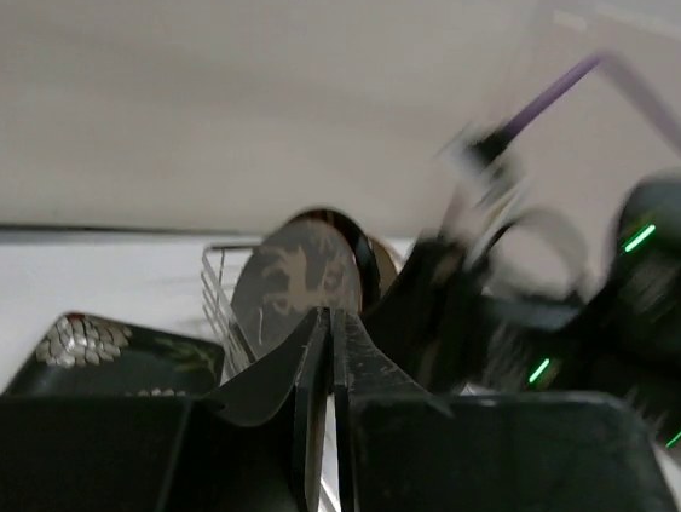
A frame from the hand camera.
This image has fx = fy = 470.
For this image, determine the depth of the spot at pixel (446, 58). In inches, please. It's roughly 34.8 in from the lens.
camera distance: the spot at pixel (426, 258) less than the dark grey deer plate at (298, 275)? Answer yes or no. Yes.
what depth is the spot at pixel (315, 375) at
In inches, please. I'd estimate 3.6 in.
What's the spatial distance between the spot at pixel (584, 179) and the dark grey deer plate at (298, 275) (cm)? Roughly 63.4 cm.
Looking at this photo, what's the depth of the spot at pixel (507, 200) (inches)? 9.9 in, roughly.
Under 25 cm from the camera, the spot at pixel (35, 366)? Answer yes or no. No.
